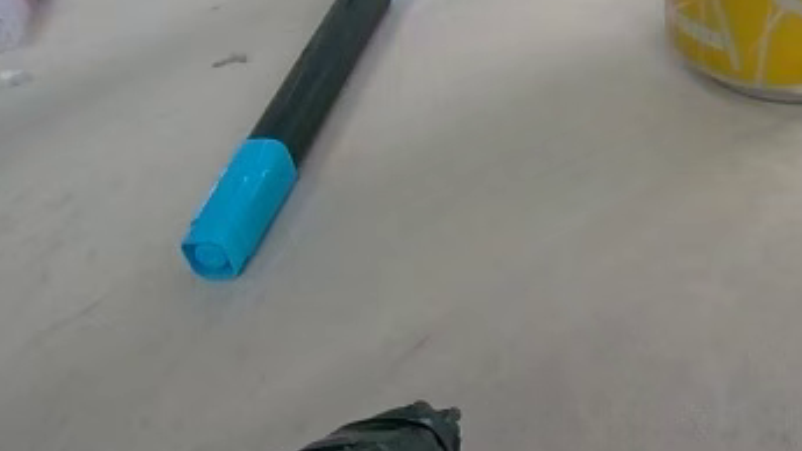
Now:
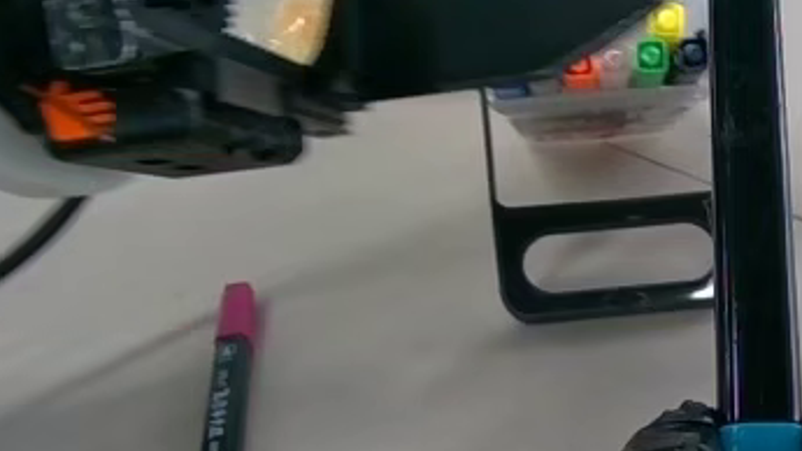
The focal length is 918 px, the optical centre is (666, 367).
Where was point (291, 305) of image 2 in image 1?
out of view
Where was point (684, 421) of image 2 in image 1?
on the gripper
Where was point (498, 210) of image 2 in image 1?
out of view
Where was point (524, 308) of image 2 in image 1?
out of view
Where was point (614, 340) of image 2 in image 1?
out of view
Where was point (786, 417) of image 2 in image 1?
on the gripper
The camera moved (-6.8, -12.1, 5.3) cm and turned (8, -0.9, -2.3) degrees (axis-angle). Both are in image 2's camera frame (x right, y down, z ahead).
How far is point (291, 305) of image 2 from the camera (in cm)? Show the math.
Match in image 1: out of view, so can't triangulate
Depth by eye: about 30.0 cm
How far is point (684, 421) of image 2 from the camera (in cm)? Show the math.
Match in image 1: it moves with the camera, so can't triangulate
Depth by eye: about 9.2 cm
